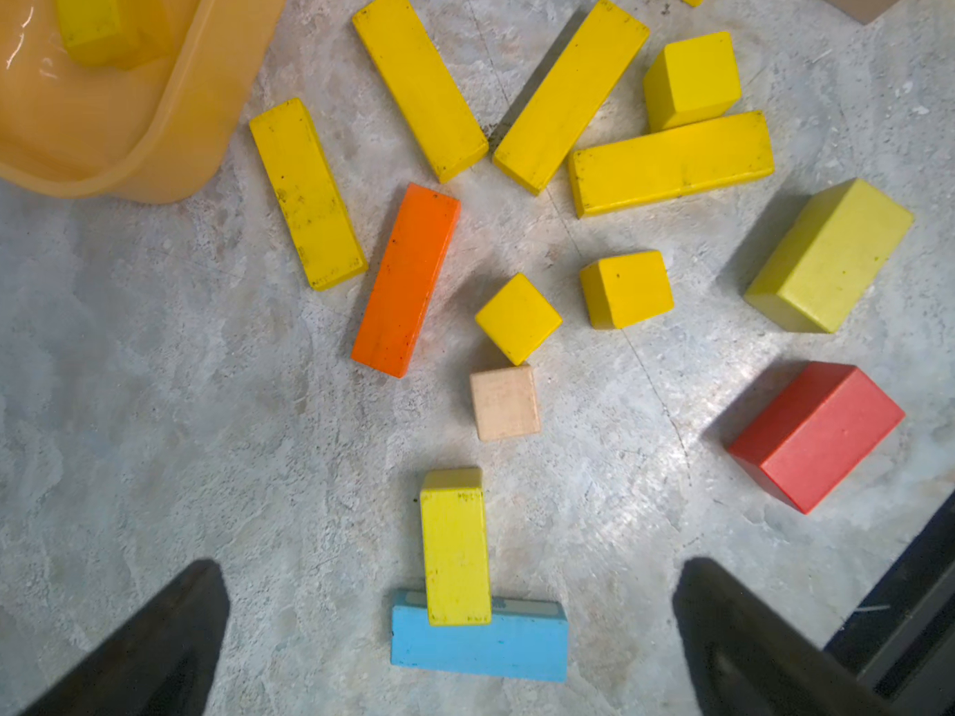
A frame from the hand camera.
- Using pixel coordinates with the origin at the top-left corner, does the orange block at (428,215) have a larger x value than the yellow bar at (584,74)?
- no
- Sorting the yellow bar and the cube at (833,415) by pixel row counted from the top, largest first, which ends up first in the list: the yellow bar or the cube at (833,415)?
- the cube
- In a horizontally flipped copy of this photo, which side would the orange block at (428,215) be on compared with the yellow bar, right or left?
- right
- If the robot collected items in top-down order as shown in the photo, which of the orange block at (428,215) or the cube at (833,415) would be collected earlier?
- the orange block
